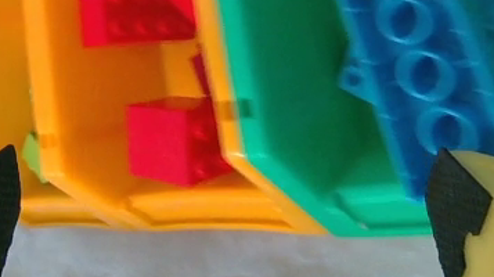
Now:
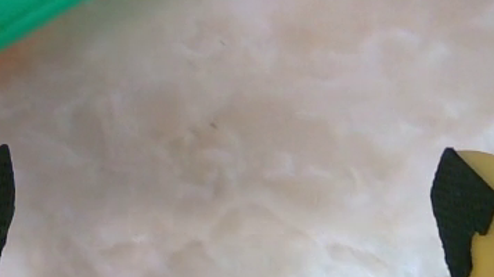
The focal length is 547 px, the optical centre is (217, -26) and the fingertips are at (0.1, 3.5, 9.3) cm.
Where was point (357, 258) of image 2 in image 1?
out of view
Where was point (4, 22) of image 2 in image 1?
[387, 224]
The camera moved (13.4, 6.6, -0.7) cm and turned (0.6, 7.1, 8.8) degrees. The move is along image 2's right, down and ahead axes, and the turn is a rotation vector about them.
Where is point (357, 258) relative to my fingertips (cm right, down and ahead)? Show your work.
Match in image 1: out of view, so can't triangulate
Depth ≈ 17.4 cm
Right of the camera = (x - centre x) × depth / focal length = (357 - 217) × 17.4 / 547 = 4.5 cm
Down from the camera = (y - centre y) × depth / focal length = (258 - (-26)) × 17.4 / 547 = 9.0 cm
Offset = (right, down, depth) - fingertips = (4.5, 9.0, 17.4) - (0.1, 3.5, 9.3) = (4.4, 5.5, 8.1) cm
Is that point where the fingertips would close? no
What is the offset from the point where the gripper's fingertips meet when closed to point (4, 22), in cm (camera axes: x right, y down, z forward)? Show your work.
Match in image 1: (387, 224)
Lens distortion: small
Without the rotation = (387, 224) rotated by (-0.6, -7.1, -8.8) degrees = (351, 199)
Disparity in x = 351 - 4 = 347 px
Pixels from centre = 351 - 217 = 134 px
Depth = (focal length × move right - pixels from centre × move ahead) / disparity = (547 × 13.4 - 134 × (-0.7)) / 347 = (7329.8 - (-93.8)) / 347 = 7423.6 / 347 = 21.4 cm
Right of the camera = (x - centre x) × depth / focal length = (4 - 217) × 21.4 / 547 = -8.3 cm
Down from the camera = (y - centre y) × depth / focal length = (22 - (-26)) × 21.4 / 547 = 1.9 cm
Offset = (right, down, depth) - fingertips = (-8.3, 1.9, 21.4) - (0.1, 3.5, 9.3) = (-8.4, -1.6, 12.1) cm
Is that point where the fingertips would close? no
